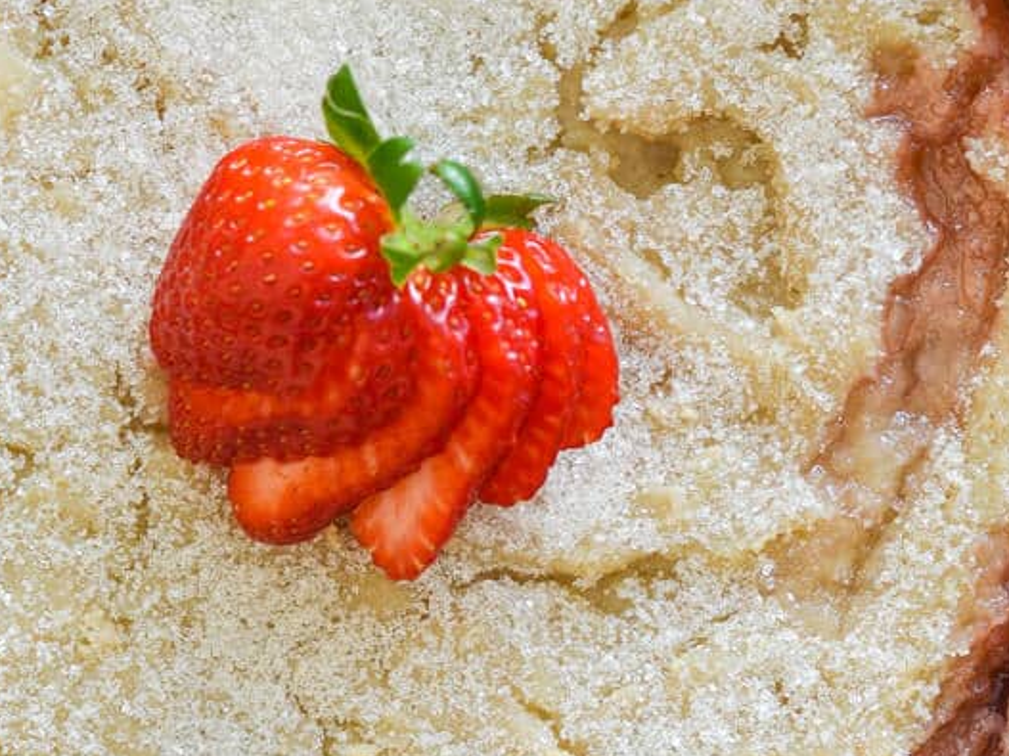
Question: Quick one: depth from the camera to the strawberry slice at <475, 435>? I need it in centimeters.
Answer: ~37.9 centimeters

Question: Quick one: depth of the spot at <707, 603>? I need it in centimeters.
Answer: ~40.5 centimeters

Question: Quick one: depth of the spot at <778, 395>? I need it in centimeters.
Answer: ~40.1 centimeters

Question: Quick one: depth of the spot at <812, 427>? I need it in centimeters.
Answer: ~40.1 centimeters

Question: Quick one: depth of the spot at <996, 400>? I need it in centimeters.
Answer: ~39.6 centimeters

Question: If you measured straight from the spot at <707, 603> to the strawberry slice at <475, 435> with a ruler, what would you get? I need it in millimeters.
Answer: ~47 millimeters

